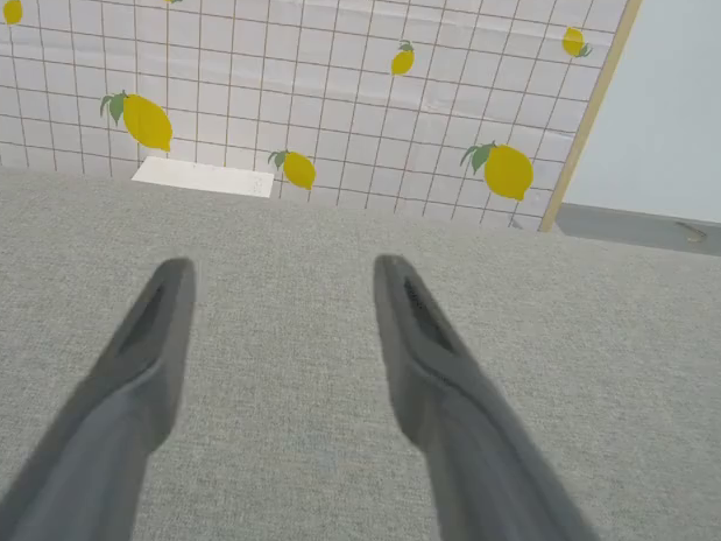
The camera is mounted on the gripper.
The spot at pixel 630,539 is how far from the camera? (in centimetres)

23.7 cm.

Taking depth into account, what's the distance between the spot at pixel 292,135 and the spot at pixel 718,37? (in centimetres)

76.1 cm.

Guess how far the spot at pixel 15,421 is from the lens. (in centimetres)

21.9 cm.

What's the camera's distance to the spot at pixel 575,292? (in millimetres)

387 mm.

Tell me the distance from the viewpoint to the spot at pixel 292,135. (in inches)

36.2 in.

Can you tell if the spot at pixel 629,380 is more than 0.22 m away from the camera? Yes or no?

Yes.

